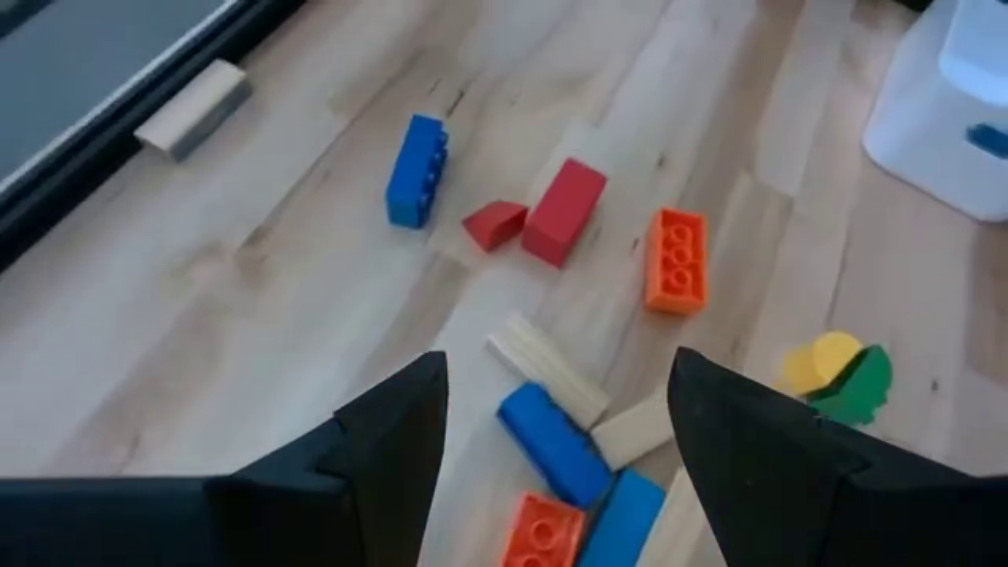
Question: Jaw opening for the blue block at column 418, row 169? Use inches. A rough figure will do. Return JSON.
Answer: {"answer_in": 1}

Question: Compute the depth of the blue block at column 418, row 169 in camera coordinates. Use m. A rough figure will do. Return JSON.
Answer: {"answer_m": 0.31}

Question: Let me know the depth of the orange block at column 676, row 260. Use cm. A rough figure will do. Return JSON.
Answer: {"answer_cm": 33}

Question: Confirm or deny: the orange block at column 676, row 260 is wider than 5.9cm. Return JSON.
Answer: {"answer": false}

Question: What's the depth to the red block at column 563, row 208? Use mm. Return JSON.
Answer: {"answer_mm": 314}

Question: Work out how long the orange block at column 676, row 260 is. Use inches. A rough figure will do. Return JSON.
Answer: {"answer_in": 3}

